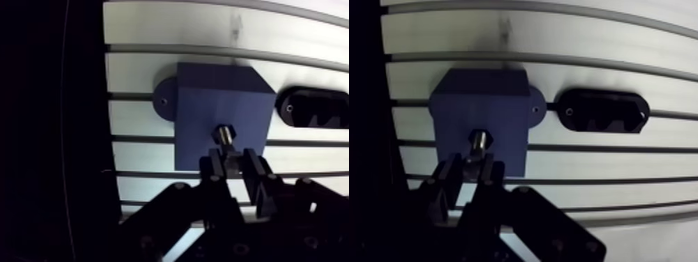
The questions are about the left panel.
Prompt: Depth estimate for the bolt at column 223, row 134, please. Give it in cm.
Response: 19.7 centimetres.

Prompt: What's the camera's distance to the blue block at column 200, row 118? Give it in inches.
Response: 7.9 inches or so.

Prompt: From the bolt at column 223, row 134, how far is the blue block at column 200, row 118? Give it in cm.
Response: About 2.1 centimetres, straight-line.

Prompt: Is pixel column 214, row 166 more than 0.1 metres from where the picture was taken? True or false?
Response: True.

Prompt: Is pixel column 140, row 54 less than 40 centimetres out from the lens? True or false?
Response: True.

